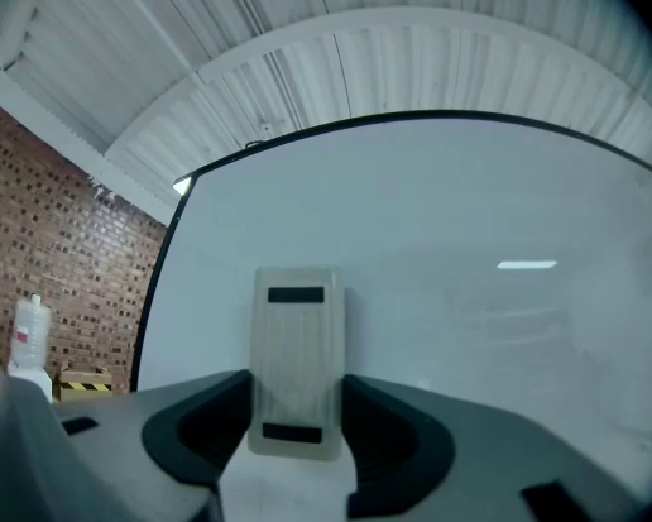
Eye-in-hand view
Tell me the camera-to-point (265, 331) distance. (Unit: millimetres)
About 97 millimetres
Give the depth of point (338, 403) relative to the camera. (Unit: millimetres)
About 90 millimetres
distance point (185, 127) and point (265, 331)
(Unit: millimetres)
About 1983 millimetres
